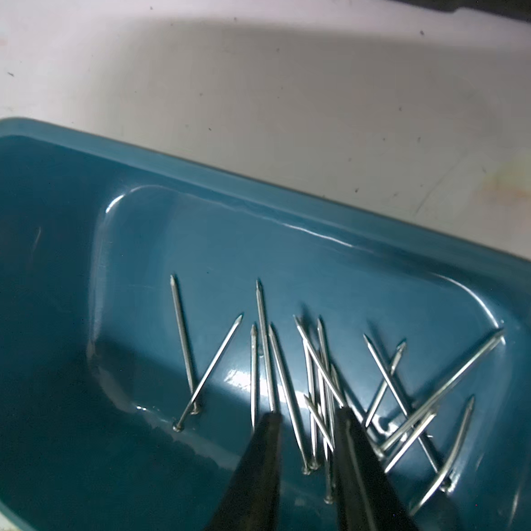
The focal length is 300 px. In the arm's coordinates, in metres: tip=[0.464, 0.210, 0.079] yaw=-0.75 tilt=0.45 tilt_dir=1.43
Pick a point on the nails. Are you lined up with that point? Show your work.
Nails: at (321, 378)
Where the gripper would land: (336, 354)
Offset right in the image ~ -0.007 m
Offset up in the image ~ -0.012 m
Image right, in the arm's axes = (cos(yaw), sin(yaw)) = (cos(-0.75), sin(-0.75)) = (0.732, -0.682)
Image up, in the arm's axes = (-sin(yaw), cos(yaw)) = (0.682, 0.732)
Move = offset right * image right + offset up * image up = -0.007 * (0.732, -0.682) + (-0.012) * (0.682, 0.732) = (-0.013, -0.004) m
Target = tip + move = (0.464, 0.210) + (-0.013, -0.004) = (0.451, 0.206) m
Length of the move = sqrt((-0.013)**2 + (-0.004)**2) = 0.014 m
Lined up (within 0.02 m)? 0.014 < 0.02, so yes
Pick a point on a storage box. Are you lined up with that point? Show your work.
Storage box: at (14, 270)
Where the gripper would land: (336, 354)
Offset right in the image ~ -0.148 m
Offset up in the image ~ 0.037 m
Image right, in the arm's axes = (cos(yaw), sin(yaw)) = (cos(-0.75), sin(-0.75)) = (0.732, -0.682)
Image up, in the arm's axes = (-sin(yaw), cos(yaw)) = (0.682, 0.732)
Move = offset right * image right + offset up * image up = -0.148 * (0.732, -0.682) + 0.037 * (0.682, 0.732) = (-0.083, 0.128) m
Target = tip + move = (0.464, 0.210) + (-0.083, 0.128) = (0.381, 0.338) m
Length of the move = sqrt((-0.083)**2 + 0.128**2) = 0.153 m
Lined up (within 0.02 m)? 0.153 >= 0.02, so no
